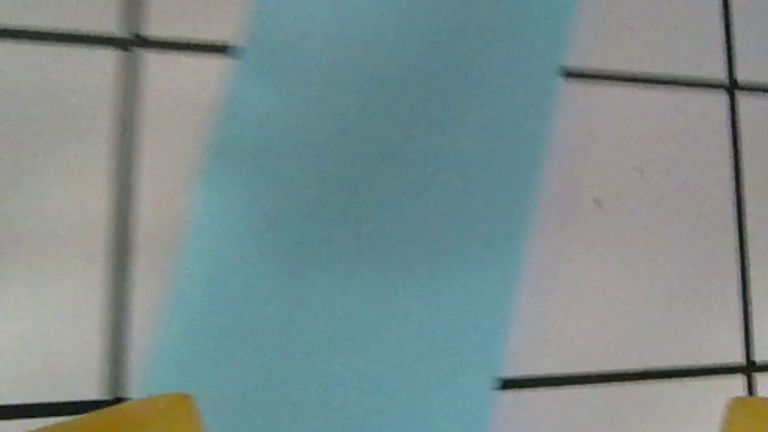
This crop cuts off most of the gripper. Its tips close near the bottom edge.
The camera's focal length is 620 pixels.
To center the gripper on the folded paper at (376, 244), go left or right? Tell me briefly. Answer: Left for the folded paper at (376, 244).
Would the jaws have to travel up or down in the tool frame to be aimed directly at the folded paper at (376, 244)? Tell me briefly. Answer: You'd move down.
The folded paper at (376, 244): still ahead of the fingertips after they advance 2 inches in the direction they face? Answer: yes
